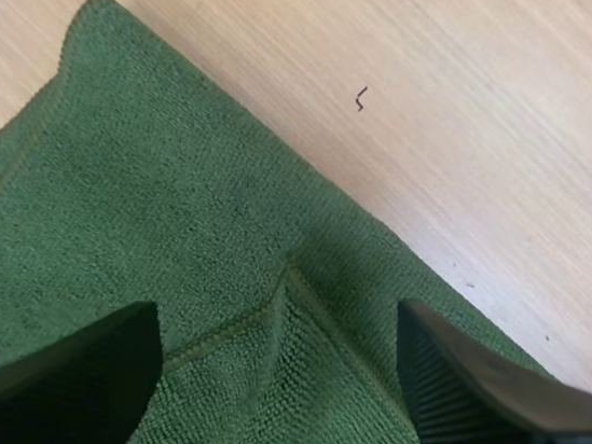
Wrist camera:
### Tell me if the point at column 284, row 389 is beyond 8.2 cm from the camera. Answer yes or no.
Yes.

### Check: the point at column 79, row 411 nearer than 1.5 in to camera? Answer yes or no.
No.

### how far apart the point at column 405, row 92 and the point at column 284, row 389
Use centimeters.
Roughly 12.4 cm.

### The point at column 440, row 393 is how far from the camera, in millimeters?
Roughly 82 mm.

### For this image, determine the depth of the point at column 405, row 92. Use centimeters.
Roughly 15.9 cm.

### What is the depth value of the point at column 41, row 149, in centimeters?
Roughly 16.9 cm.

